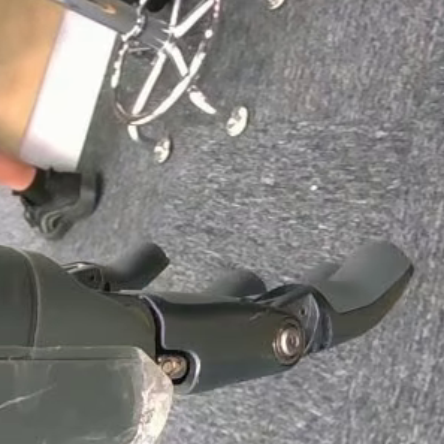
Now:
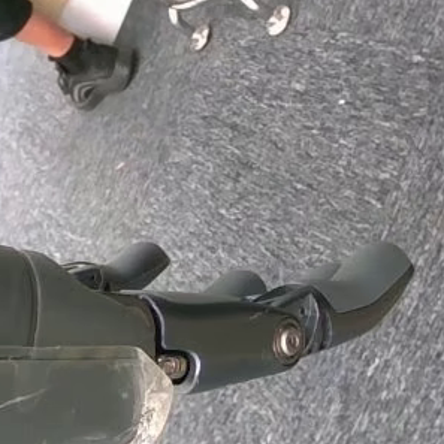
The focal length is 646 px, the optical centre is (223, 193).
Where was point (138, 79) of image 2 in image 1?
[105, 201]
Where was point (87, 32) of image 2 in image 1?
[48, 162]
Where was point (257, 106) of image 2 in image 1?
[230, 207]
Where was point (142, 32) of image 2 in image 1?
[104, 154]
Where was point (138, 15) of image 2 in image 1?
[97, 138]
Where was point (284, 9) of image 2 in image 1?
[241, 110]
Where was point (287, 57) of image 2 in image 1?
[252, 154]
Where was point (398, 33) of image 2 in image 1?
[357, 113]
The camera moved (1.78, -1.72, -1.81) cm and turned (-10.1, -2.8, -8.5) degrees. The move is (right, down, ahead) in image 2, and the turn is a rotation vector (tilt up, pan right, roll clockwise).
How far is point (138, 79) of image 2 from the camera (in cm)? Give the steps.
In image 1: (105, 201)
Lens distortion: small
Corrected for the turn = (105, 201) rotated by (10.1, 2.8, 8.5) degrees = (144, 71)
Disparity in y = 71 - 79 = -8 px, too small to triangulate
Estimated depth ≈ 155.5 cm
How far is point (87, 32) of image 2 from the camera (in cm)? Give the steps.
In image 1: (48, 162)
Lens distortion: small
Corrected for the turn = (48, 162) rotated by (10.1, 2.8, 8.5) degrees = (92, 23)
Disparity in y = 23 - 32 = -9 px, too small to triangulate
Estimated depth ≈ 172.9 cm
